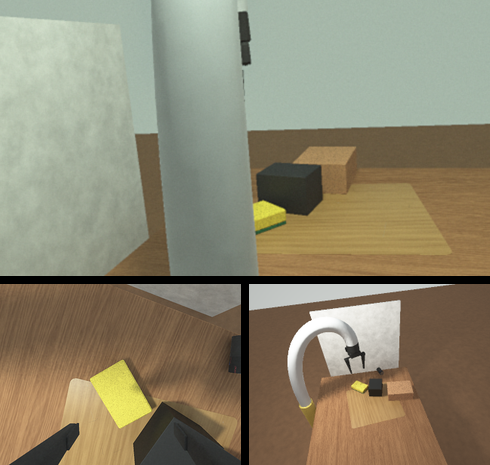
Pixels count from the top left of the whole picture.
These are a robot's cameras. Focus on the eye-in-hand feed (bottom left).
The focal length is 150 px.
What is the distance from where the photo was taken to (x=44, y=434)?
30.3 centimetres

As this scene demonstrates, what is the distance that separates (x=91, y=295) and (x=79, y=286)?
0.025m

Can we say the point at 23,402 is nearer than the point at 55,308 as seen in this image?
No

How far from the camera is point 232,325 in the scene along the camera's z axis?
3.023 feet

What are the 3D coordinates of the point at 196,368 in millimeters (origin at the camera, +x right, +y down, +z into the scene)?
(139, -11, 276)

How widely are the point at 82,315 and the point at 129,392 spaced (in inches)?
6.30

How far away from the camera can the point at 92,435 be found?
299 millimetres

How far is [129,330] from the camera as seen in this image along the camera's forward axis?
27.3cm

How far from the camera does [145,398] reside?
0.852ft

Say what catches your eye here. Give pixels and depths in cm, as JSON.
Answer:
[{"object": "sponge", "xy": [121, 394], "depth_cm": 25.9}, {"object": "box", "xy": [163, 440], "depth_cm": 21.8}]

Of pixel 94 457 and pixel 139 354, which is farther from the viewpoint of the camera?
pixel 94 457

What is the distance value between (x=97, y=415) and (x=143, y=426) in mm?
90

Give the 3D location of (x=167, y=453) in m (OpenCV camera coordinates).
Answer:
(0.068, 0.114, 0.220)

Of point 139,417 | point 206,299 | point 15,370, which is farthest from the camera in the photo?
point 206,299

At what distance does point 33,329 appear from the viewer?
27.8cm

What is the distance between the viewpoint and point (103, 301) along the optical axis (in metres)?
0.268

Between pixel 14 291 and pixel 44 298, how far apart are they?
5.5 cm

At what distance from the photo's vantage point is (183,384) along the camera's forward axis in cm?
28.1
